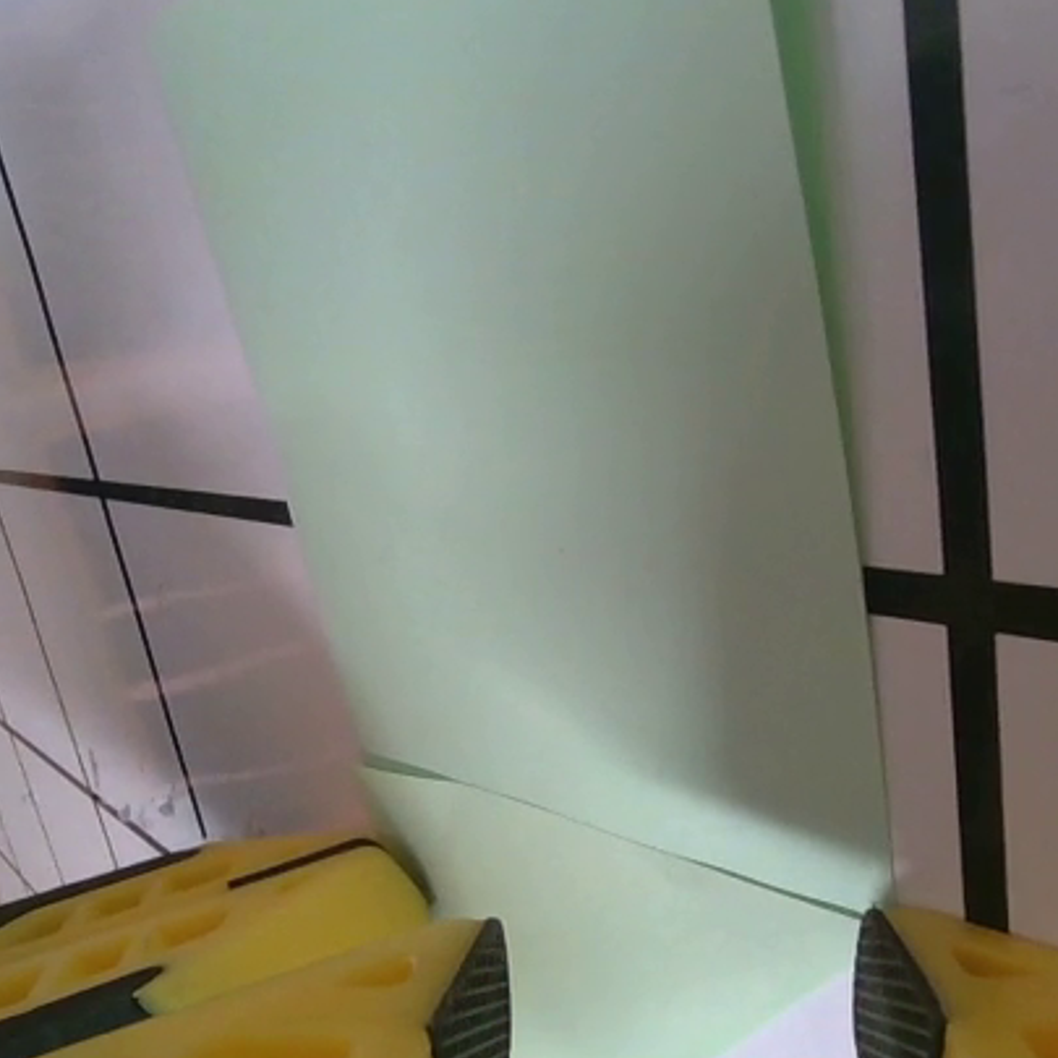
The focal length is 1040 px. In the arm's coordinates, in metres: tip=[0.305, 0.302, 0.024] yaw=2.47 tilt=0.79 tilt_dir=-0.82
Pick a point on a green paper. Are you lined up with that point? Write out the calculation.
Green paper: pixel (649, 960)
Where the gripper would land, going straight down: (777, 901)
Gap right in the picture ≈ -0.020 m
Gap up in the picture ≈ -0.018 m
Picture right, in the arm's axes = (cos(yaw), sin(yaw)) = (cos(2.47), sin(2.47)) = (-0.783, 0.622)
Picture up, in the arm's axes = (-sin(yaw), cos(yaw)) = (-0.622, -0.783)
Move = gap right × picture right + gap up × picture up = -0.020 × (-0.783, 0.622) + (-0.018) × (-0.622, -0.783) = (0.027, 0.002) m
Target = tip + move = (0.305, 0.302) + (0.027, 0.002) = (0.332, 0.304) m
Distance to move = √(0.027² + 0.002²) = 0.027 m
Lined up (within 0.02 m)? 0.027 ≥ 0.02, so no
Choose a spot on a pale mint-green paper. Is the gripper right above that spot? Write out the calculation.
Pale mint-green paper: pixel (497, 171)
Where the gripper would land, going straight down: (777, 901)
Gap right in the picture ≈ -0.034 m
Gap up in the picture ≈ 0.068 m
Picture right, in the arm's axes = (cos(yaw), sin(yaw)) = (cos(2.47), sin(2.47)) = (-0.783, 0.622)
Picture up, in the arm's axes = (-sin(yaw), cos(yaw)) = (-0.622, -0.783)
Move = gap right × picture right + gap up × picture up = -0.034 × (-0.783, 0.622) + 0.068 × (-0.622, -0.783) = (-0.016, -0.074) m
Target = tip + move = (0.305, 0.302) + (-0.016, -0.074) = (0.289, 0.228) m
Distance to move = √((-0.016)² + (-0.074)²) = 0.076 m
Lined up (within 0.02 m)? 0.076 ≥ 0.02, so no
